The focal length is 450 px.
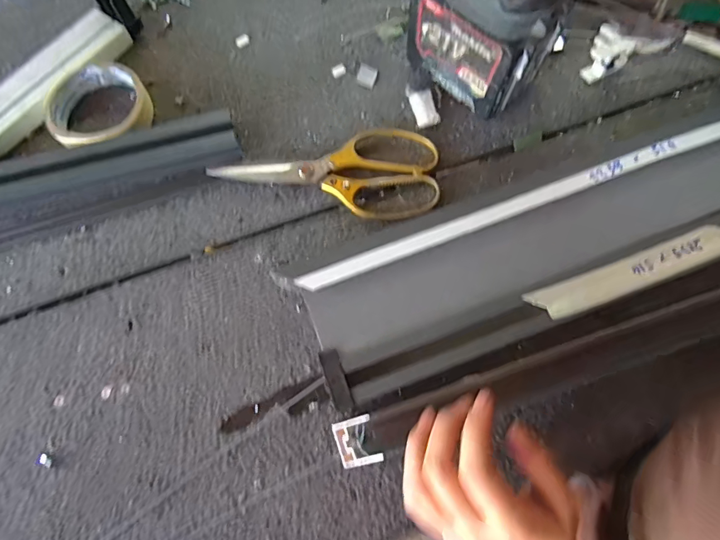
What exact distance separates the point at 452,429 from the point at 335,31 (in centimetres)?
39.3

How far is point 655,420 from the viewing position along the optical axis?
33.7 cm

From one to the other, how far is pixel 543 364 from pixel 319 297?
7.04 inches

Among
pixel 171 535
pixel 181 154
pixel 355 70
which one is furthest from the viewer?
pixel 355 70

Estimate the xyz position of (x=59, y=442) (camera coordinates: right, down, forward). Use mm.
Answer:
(-222, 128, 332)

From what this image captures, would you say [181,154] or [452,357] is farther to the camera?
[181,154]

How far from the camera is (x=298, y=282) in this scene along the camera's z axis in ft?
1.11

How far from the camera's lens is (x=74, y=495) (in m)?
0.32

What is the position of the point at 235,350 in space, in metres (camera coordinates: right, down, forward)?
(-0.098, 0.063, 0.351)

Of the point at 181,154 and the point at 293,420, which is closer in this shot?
the point at 293,420

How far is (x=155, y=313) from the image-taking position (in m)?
0.36

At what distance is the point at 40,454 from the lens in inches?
12.95

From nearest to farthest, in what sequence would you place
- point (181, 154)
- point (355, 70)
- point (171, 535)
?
point (171, 535) → point (181, 154) → point (355, 70)

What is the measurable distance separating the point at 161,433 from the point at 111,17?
399 mm

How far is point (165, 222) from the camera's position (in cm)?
38.6

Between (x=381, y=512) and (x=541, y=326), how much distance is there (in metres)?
0.18

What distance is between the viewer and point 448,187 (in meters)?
0.39

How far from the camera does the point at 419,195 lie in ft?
1.26

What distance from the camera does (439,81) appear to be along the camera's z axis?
1.377 ft

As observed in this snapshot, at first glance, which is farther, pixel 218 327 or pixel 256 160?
pixel 256 160

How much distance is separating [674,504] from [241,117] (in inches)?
17.11

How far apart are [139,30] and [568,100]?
428 mm

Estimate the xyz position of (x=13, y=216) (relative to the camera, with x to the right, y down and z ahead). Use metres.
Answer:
(-0.300, -0.047, 0.388)
